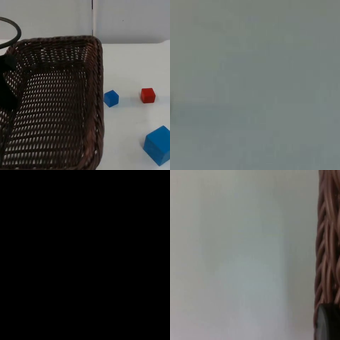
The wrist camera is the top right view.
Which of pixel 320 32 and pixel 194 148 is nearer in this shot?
pixel 194 148

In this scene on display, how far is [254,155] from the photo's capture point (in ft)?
1.59

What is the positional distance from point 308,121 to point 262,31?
154mm

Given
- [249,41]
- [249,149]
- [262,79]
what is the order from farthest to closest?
1. [249,41]
2. [262,79]
3. [249,149]

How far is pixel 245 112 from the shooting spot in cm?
52.7

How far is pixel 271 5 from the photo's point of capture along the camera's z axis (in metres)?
0.66

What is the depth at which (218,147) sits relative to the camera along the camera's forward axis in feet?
1.62

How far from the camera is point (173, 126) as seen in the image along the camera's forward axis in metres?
0.51

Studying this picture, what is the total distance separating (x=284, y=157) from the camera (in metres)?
0.48

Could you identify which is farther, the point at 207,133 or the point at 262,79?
the point at 262,79

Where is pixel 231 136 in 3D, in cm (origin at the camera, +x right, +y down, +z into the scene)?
(-2.3, 5.1, 50.3)

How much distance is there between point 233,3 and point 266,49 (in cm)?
9.9

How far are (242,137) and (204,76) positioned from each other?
10.0 centimetres

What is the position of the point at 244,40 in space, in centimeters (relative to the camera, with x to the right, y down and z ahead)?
(-1.2, -5.2, 61.3)

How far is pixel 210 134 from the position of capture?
0.51 m

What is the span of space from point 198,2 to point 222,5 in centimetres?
3.2

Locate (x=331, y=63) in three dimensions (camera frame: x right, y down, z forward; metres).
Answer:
(0.086, -0.024, 0.582)

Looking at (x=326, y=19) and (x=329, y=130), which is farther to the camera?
(x=326, y=19)

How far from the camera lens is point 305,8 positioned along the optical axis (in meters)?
0.66

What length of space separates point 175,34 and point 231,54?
0.08 meters

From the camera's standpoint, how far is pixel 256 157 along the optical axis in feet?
1.58

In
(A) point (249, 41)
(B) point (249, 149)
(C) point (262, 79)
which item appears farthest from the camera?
(A) point (249, 41)

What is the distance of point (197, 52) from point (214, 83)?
57mm
